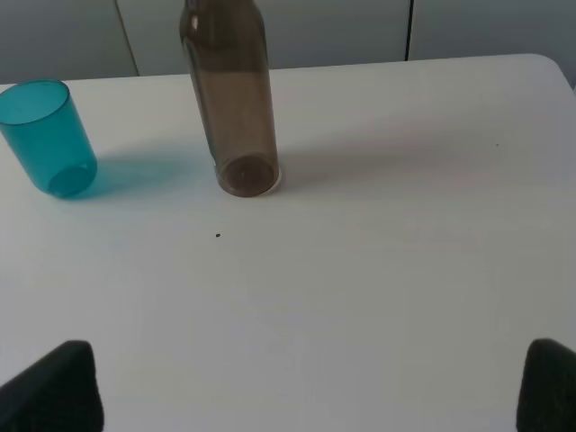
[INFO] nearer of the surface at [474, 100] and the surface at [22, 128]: the surface at [22, 128]
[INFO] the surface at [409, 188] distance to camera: 51.8 centimeters
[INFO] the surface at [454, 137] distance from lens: 56.5 centimeters
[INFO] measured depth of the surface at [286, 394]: 38.6 centimeters
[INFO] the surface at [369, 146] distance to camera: 56.4 centimeters
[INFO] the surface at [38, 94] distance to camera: 52.6 centimeters
